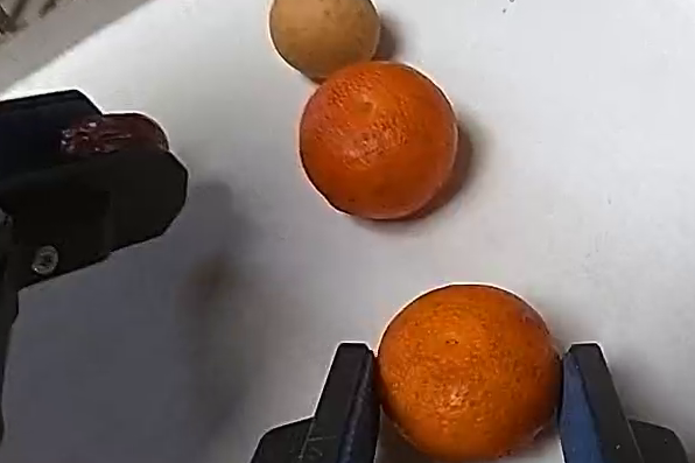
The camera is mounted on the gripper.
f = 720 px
Considering the gripper fingers open to 0.01 metres, is the orange fruit located at (465,359) narrow enough to fit between them? Return a boolean. False
Identify the direction, left or right, in which the orange fruit located at (465,359) must move to be horizontally centred in the picture. Left.
